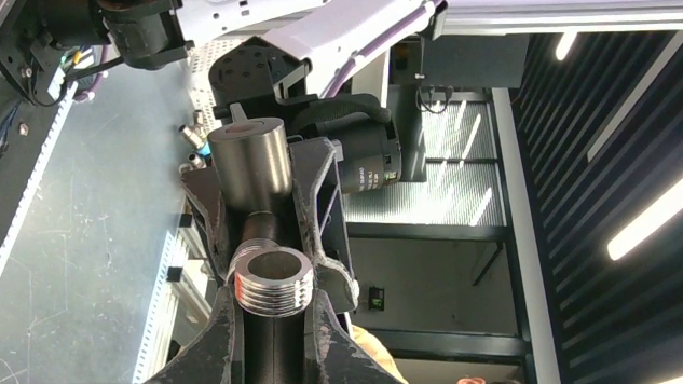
Find the true width of the dark cylindrical fitting at (248, 147). Answer: Approximately 2.8 cm
